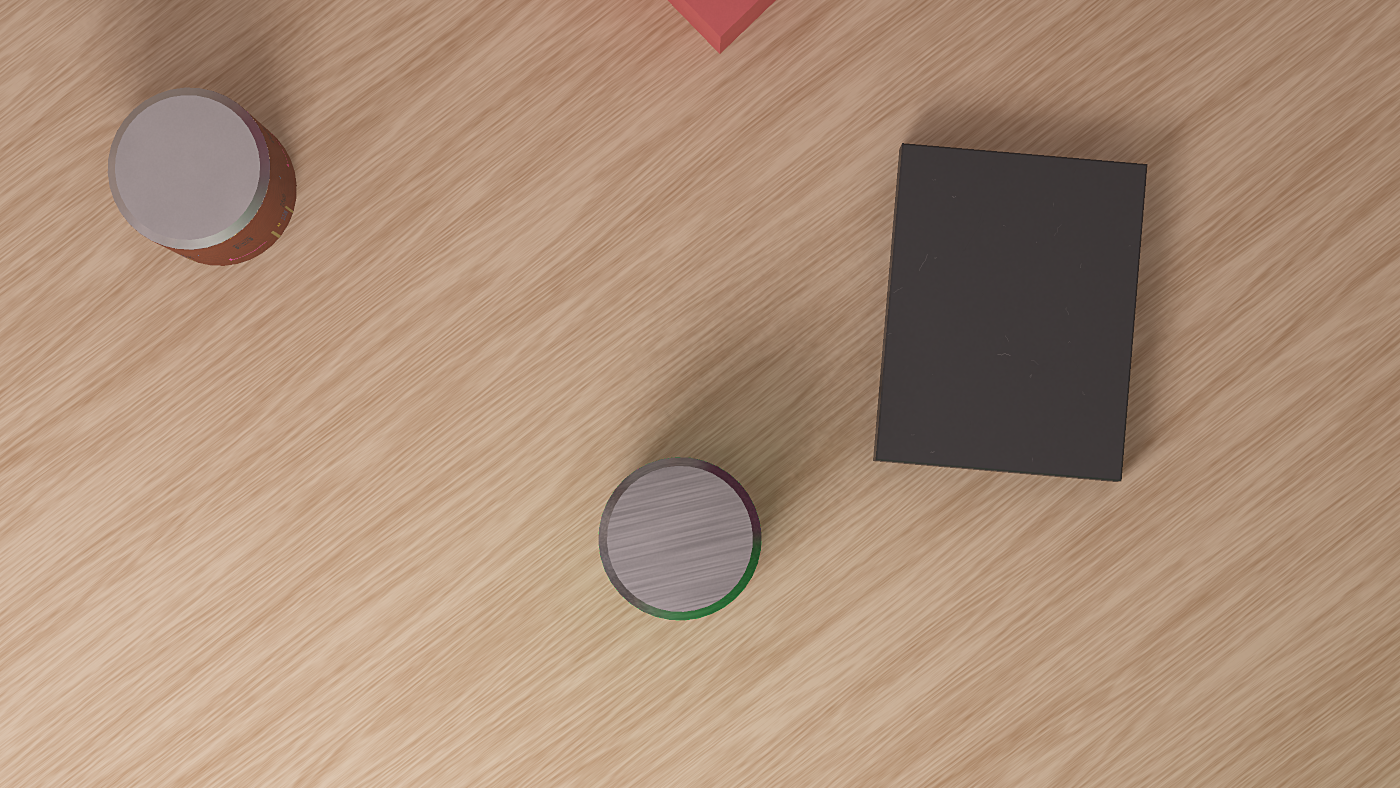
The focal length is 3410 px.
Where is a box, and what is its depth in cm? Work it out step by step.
Location: (1010, 312)
Endpoints: (997, 471), (1023, 154)
Apparent size = √((1023 − 997)² + (471 − 154)²) = 318 px
Actual size ≈ 15.2 cm
Distance from the camera = focal length × actual size ÷ apparent size = 3410 × 15.2 ÷ 318 = 163.0 cm
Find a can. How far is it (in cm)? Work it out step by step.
Location: (201, 177)
Endpoints: (161, 244), (244, 110)
Apparent size = √((244 − 161)² + (244 − 110)²) = 158 px
Actual size ≈ 7.2 cm
Distance from the camera = focal length × actual size ÷ apparent size = 3410 × 7.2 ÷ 158 = 155.4 cm
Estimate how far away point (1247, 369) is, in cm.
165.4
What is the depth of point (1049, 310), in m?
1.63
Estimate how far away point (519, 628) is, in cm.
165.0
